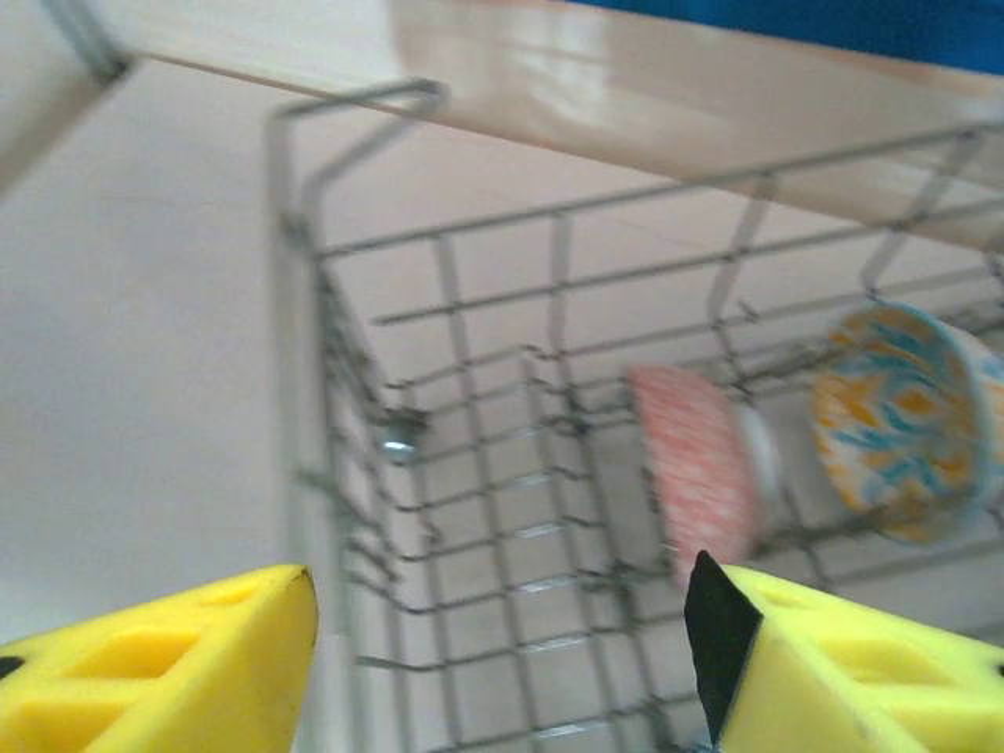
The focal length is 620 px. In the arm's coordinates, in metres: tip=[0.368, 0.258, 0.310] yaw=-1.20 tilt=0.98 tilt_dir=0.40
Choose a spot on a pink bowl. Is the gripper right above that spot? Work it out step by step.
Pink bowl: at (698, 472)
Going straight down, the gripper lands at: (530, 690)
Offset right in the image ~ 0.073 m
Offset up in the image ~ 0.075 m
Image right, in the arm's axes = (cos(yaw), sin(yaw)) = (cos(-1.20), sin(-1.20)) = (0.362, -0.932)
Image up, in the arm's axes = (-sin(yaw), cos(yaw)) = (0.932, 0.362)
Move = offset right * image right + offset up * image up = 0.073 * (0.362, -0.932) + 0.075 * (0.932, 0.362) = (0.096, -0.041) m
Goal = tip + move = (0.368, 0.258) + (0.096, -0.041) = (0.464, 0.217) m
Length of the move = sqrt(0.096**2 + (-0.041)**2) = 0.104 m
Lined up (within 0.02 m)? 0.104 >= 0.02, so no
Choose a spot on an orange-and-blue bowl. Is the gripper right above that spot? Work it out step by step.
Orange-and-blue bowl: at (902, 414)
Going straight down, the gripper lands at: (530, 690)
Offset right in the image ~ 0.216 m
Offset up in the image ~ 0.138 m
Image right, in the arm's axes = (cos(yaw), sin(yaw)) = (cos(-1.20), sin(-1.20)) = (0.362, -0.932)
Image up, in the arm's axes = (-sin(yaw), cos(yaw)) = (0.932, 0.362)
Move = offset right * image right + offset up * image up = 0.216 * (0.362, -0.932) + 0.138 * (0.932, 0.362) = (0.207, -0.151) m
Goal = tip + move = (0.368, 0.258) + (0.207, -0.151) = (0.575, 0.107) m
Length of the move = sqrt(0.207**2 + (-0.151)**2) = 0.256 m
Lined up (within 0.02 m)? 0.256 >= 0.02, so no
